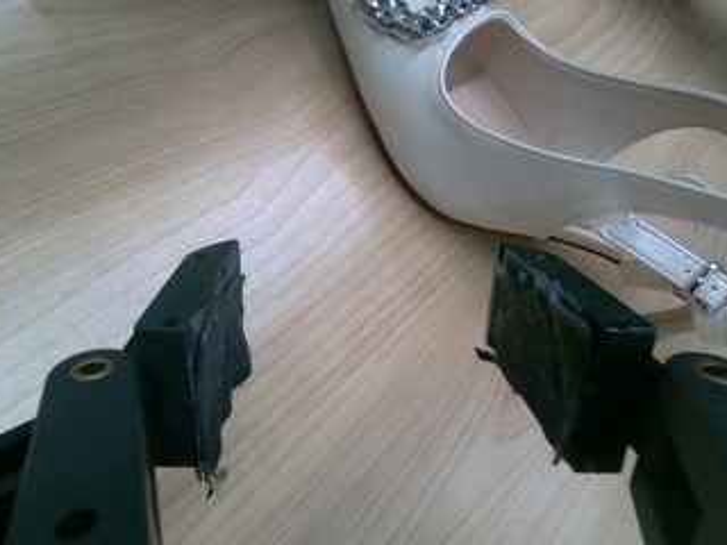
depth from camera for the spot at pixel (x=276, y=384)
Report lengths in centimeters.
15.4 centimetres, roughly.
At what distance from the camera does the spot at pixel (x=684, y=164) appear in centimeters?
About 30.3 centimetres.
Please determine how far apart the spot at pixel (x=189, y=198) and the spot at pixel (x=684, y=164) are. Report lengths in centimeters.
Roughly 28.4 centimetres.
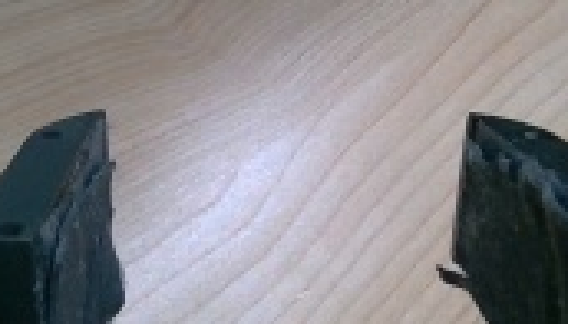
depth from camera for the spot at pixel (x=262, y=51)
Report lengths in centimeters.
21.8 centimetres, roughly.
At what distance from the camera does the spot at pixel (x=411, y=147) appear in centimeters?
About 21.9 centimetres.
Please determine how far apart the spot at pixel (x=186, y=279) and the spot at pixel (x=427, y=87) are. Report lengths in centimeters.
Roughly 10.6 centimetres.
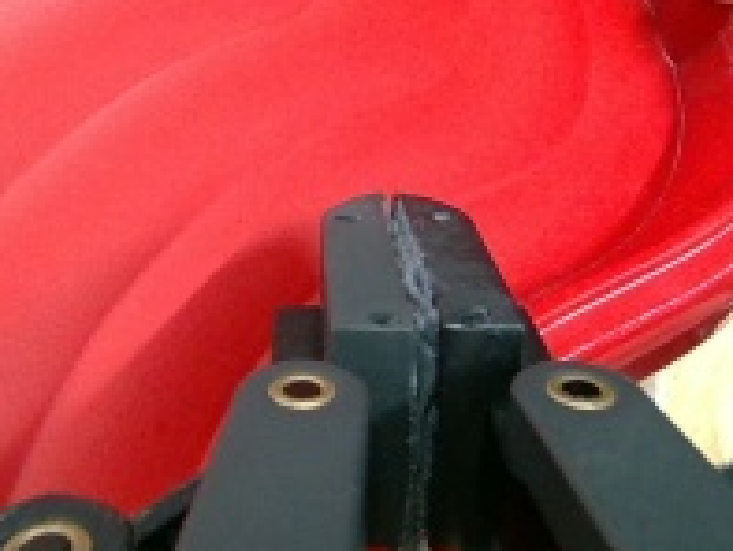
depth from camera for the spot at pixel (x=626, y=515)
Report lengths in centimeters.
6.1 centimetres, roughly.
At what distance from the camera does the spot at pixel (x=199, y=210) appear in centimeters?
About 14.0 centimetres.
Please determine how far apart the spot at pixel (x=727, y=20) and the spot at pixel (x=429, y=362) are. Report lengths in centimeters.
Roughly 14.0 centimetres.
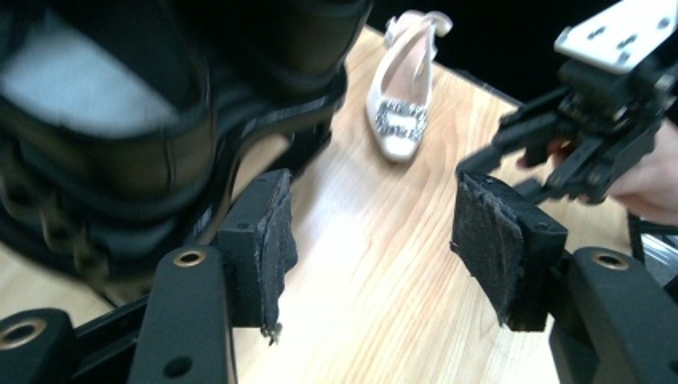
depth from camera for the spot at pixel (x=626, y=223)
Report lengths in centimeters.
42.4 centimetres, roughly.
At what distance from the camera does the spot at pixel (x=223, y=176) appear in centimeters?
About 22.8 centimetres.
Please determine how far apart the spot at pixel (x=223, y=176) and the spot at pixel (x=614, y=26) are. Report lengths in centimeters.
Roughly 27.0 centimetres.
